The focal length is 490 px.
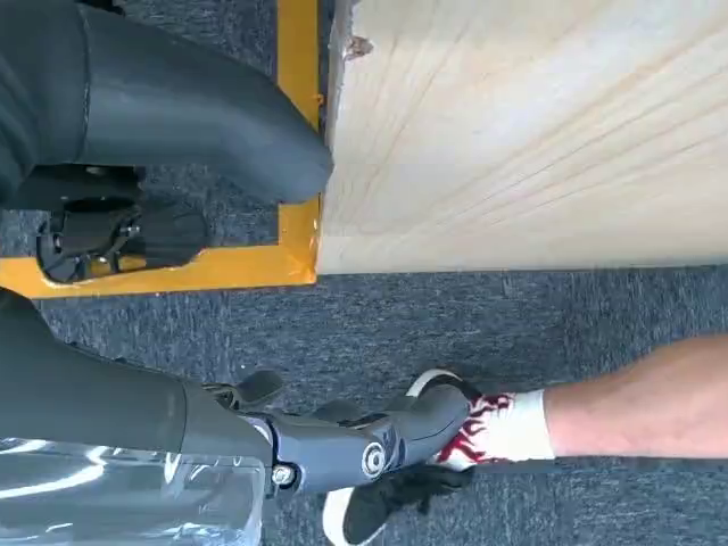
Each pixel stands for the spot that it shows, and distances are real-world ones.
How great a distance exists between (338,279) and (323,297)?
0.032 meters

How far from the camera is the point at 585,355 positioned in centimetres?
69.7

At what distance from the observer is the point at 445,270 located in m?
0.683

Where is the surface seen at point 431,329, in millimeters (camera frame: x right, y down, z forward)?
(92, 78, 689)

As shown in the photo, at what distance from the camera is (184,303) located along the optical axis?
66.3cm

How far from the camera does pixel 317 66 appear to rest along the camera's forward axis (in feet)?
2.223

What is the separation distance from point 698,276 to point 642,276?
7.9 centimetres

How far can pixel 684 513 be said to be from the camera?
700 millimetres

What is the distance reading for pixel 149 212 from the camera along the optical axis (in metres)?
0.654

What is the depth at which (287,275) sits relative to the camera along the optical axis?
673 millimetres

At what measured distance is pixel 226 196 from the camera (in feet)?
2.198

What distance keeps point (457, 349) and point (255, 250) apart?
1.022 feet

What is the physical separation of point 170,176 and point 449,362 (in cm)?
46.4

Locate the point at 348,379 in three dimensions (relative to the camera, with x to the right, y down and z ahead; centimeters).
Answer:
(-2.2, 14.7, 67.9)

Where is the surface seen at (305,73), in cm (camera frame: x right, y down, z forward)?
(-8.2, -27.6, 67.6)

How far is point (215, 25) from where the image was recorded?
671 millimetres

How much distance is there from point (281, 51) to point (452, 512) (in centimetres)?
68.1

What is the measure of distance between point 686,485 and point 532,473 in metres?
0.215
